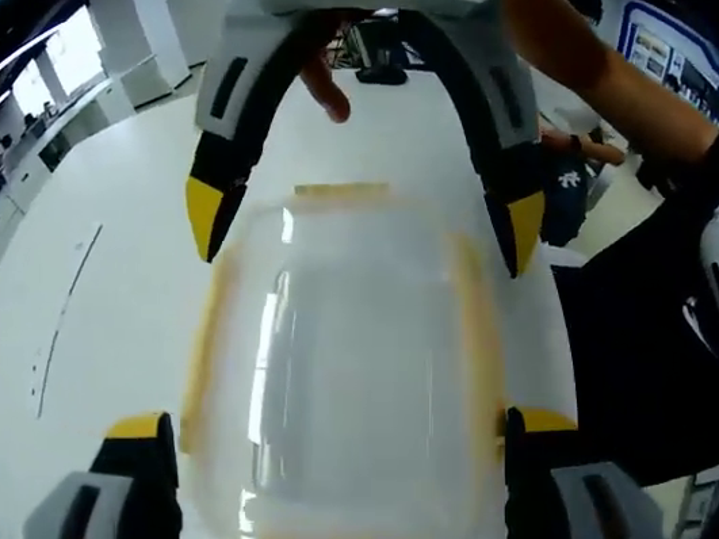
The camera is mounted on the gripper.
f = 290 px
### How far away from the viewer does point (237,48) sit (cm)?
7.7

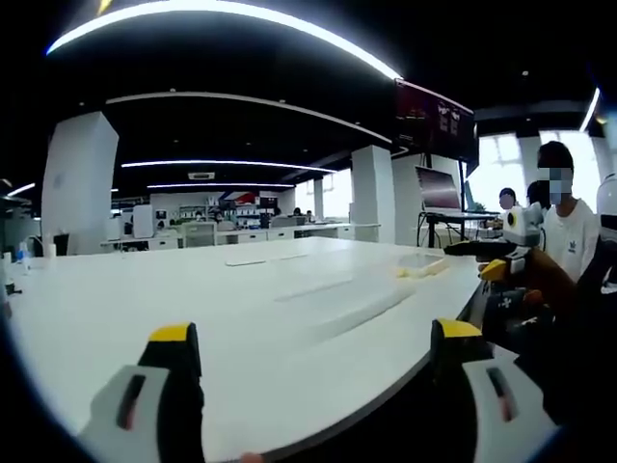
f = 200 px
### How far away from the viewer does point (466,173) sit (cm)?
142.5

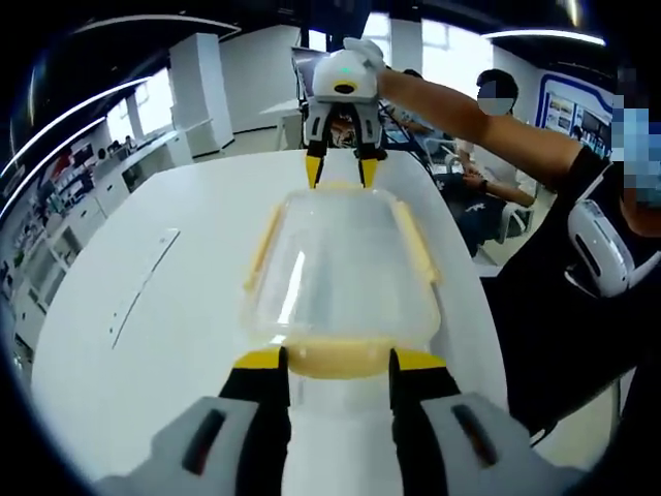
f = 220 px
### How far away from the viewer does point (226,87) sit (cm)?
335.5

